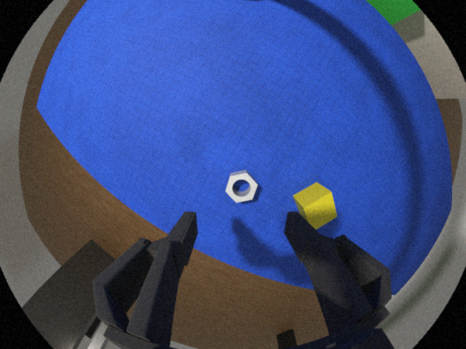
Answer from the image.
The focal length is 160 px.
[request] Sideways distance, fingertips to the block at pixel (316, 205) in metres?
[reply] 0.085 m to the right or so.
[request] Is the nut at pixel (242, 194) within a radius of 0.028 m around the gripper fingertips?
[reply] no
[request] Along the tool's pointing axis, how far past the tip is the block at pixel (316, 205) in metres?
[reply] 0.033 m or so.
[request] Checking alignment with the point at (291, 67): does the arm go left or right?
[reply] The answer is right.
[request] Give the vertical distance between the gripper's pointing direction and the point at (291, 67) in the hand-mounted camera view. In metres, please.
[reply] 0.160 m up relative to the gripper axis.
